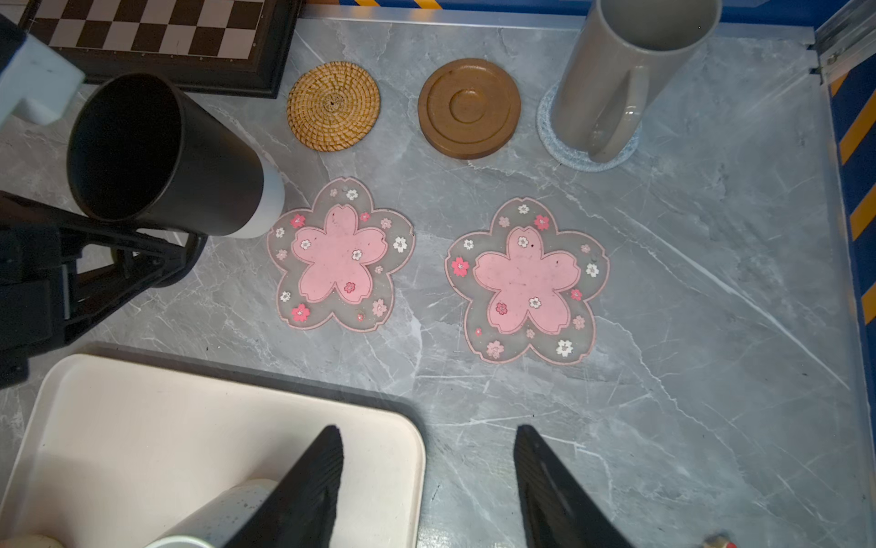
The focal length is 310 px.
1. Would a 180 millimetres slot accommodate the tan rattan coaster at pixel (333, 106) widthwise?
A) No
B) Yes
B) Yes
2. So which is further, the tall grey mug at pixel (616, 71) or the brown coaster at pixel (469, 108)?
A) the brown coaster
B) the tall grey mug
A) the brown coaster
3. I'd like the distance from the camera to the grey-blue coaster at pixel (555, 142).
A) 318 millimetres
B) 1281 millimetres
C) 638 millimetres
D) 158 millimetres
A) 318 millimetres
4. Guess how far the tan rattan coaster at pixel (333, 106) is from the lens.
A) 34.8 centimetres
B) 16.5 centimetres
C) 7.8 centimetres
A) 34.8 centimetres
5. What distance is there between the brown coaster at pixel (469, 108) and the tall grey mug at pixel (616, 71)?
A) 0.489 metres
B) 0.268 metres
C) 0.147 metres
C) 0.147 metres
